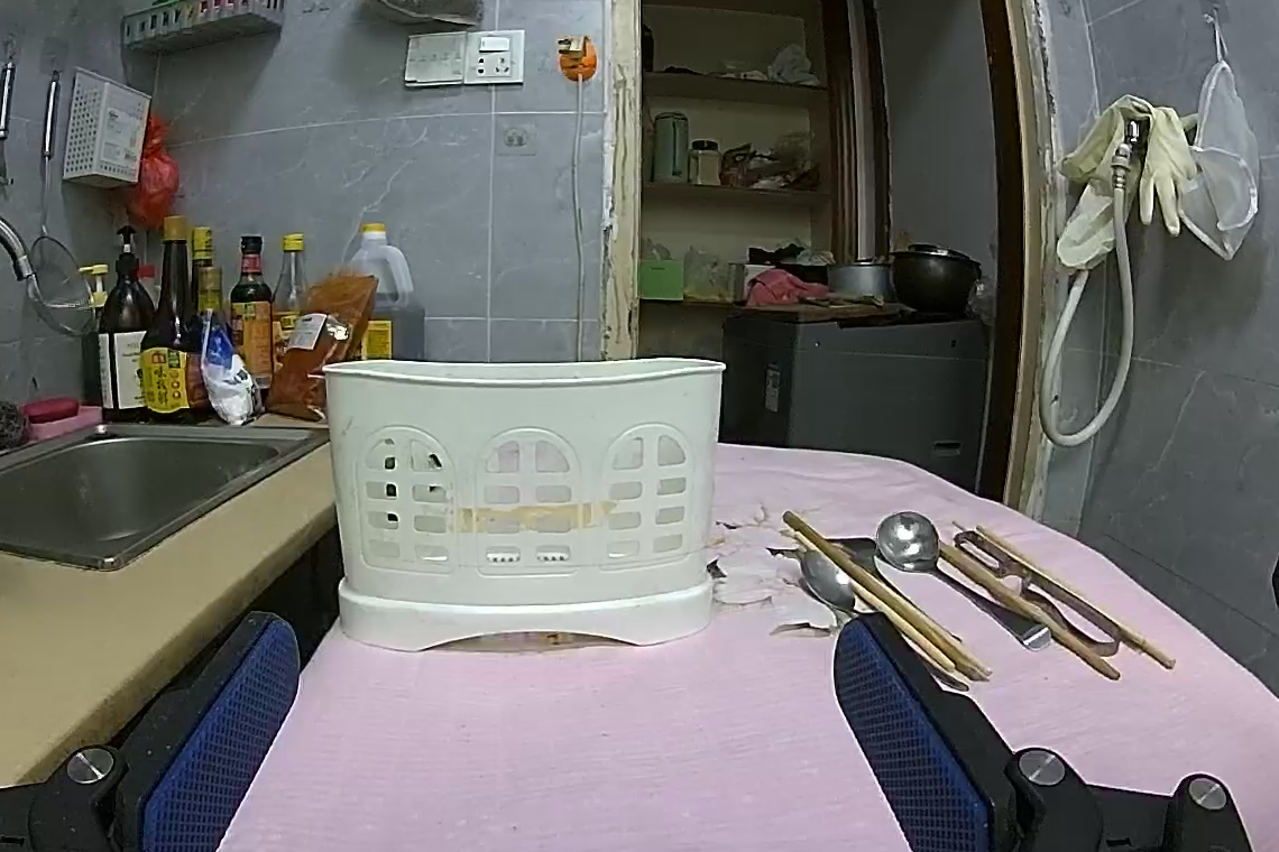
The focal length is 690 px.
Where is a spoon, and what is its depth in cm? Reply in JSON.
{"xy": [908, 540], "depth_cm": 39.5}
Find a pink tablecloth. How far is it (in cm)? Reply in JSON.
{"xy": [557, 793], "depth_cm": 20.3}
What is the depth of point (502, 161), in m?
0.91
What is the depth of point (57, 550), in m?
0.35
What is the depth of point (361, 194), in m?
0.93
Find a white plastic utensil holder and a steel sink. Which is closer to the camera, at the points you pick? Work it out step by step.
White plastic utensil holder: pixel (526, 498), depth: about 29.3 cm
Steel sink: pixel (128, 489), depth: about 71.6 cm
Comparison: 29.3 < 71.6
Answer: white plastic utensil holder
